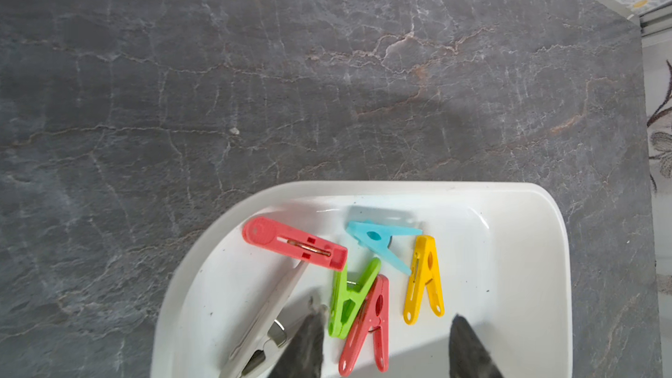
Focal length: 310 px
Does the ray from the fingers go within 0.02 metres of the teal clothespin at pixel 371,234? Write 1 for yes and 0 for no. 0
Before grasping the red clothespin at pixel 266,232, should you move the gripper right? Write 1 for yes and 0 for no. 0
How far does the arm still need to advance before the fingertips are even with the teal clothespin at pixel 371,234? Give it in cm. 9.5 centimetres.
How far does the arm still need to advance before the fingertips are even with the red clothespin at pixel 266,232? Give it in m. 0.054 metres.
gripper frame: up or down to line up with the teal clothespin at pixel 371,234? Down.
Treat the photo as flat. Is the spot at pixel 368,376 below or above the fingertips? Below.
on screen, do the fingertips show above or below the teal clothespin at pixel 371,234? Below.
